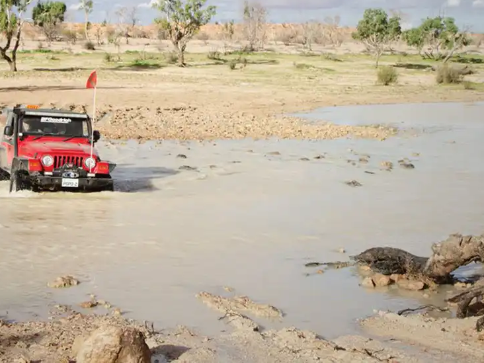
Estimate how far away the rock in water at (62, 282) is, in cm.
983.6
